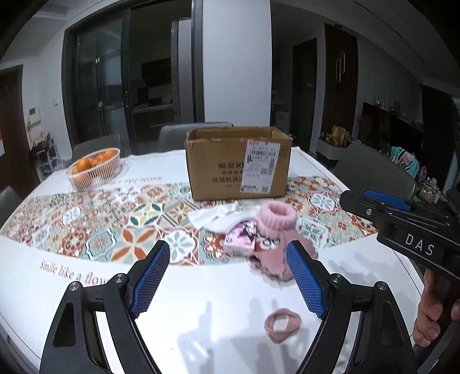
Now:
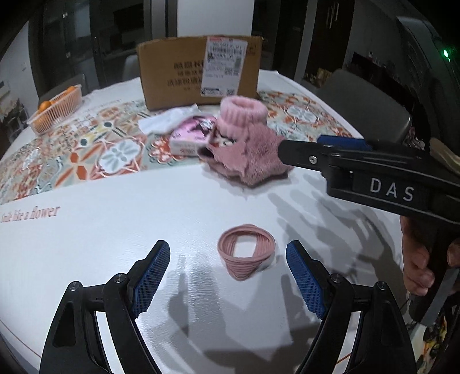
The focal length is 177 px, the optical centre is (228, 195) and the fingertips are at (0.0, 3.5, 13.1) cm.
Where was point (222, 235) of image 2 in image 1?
[267, 318]
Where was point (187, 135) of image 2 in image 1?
[237, 241]
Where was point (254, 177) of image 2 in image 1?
[288, 275]
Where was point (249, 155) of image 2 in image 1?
[286, 262]
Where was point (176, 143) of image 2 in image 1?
[229, 247]
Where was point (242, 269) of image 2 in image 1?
[279, 337]
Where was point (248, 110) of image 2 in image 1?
[283, 217]
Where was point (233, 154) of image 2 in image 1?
[275, 262]
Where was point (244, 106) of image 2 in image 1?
[279, 212]
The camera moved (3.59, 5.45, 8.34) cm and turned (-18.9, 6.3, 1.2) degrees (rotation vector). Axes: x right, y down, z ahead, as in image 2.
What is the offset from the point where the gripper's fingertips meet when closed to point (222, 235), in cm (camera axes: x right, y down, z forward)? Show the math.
Same point in image 1: (267, 318)
Lens distortion: too large to triangulate
Estimated depth ≈ 15.1 cm
Right of the camera = (x - centre x) · depth / focal length = (222 - 228) · 15.1 / 177 = -0.5 cm
Down from the camera = (y - centre y) · depth / focal length = (235 - 195) · 15.1 / 177 = 3.4 cm
From the fingertips = (right, down, depth) - fingertips = (-0.5, 3.4, 15.1) - (0.0, 3.5, 13.1) = (-0.5, -0.1, 2.0) cm
Between the fingers? no
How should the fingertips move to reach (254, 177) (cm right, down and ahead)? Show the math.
Same point in image 1: (288, 275)
Lens distortion: too large to triangulate
Estimated depth ≈ 18.2 cm
Right of the camera = (x - centre x) · depth / focal length = (254 - 228) · 18.2 / 177 = 2.7 cm
Down from the camera = (y - centre y) · depth / focal length = (177 - 195) · 18.2 / 177 = -1.9 cm
From the fingertips = (right, down, depth) - fingertips = (2.7, -1.9, 18.2) - (0.0, 3.5, 13.1) = (2.7, -5.4, 5.1) cm
Between the fingers? no
